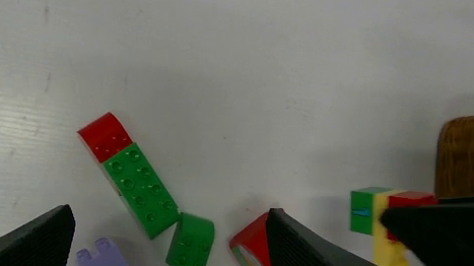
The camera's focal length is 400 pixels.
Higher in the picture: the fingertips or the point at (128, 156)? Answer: The point at (128, 156)
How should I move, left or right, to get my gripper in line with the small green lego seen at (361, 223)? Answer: Right
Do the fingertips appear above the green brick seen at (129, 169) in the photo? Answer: No
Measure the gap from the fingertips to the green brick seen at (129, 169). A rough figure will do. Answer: 16 cm
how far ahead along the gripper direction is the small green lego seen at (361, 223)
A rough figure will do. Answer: 8 cm
